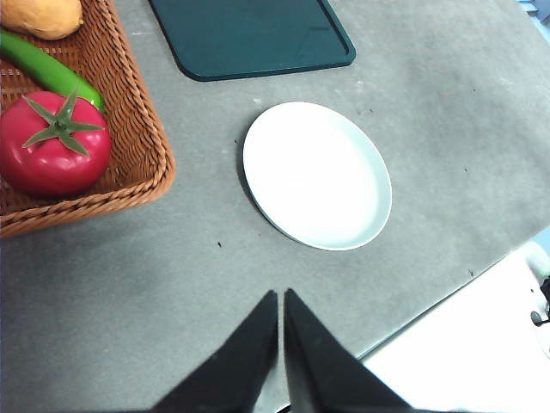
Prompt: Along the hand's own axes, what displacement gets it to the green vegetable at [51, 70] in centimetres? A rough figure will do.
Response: left: 20 cm; up: 6 cm; forward: 25 cm

